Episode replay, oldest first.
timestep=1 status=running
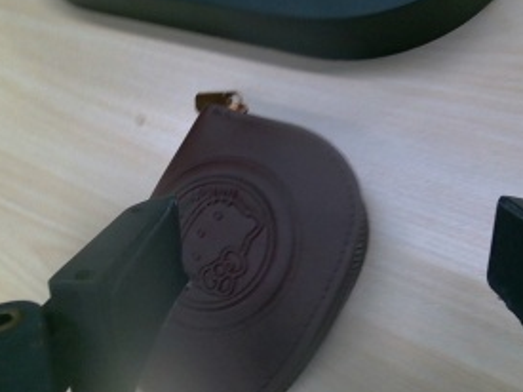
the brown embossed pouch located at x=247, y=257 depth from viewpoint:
14cm.
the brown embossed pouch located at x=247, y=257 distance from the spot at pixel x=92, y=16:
19cm.
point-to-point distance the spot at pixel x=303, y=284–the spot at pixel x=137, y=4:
16cm.
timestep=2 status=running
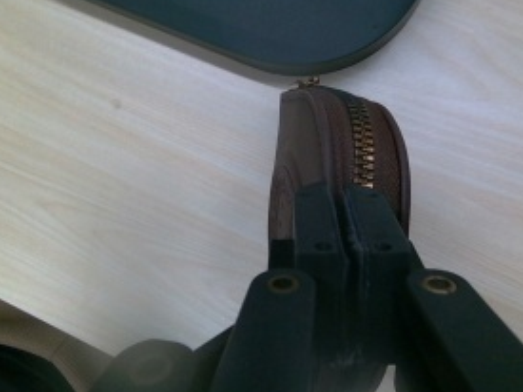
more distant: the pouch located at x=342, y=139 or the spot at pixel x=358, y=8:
The spot at pixel x=358, y=8.
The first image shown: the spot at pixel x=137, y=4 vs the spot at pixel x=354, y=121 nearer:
The spot at pixel x=354, y=121.
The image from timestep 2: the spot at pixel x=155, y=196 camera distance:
26cm.
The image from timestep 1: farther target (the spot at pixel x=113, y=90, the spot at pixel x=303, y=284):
The spot at pixel x=113, y=90.
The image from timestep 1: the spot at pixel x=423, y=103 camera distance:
16cm.
